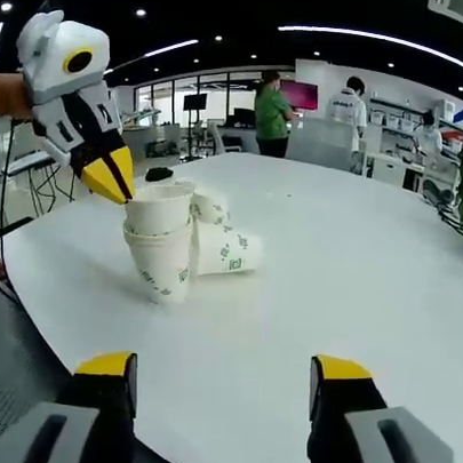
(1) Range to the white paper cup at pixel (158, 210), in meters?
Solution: 0.212 m
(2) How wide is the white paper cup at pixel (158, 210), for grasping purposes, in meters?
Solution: 0.061 m
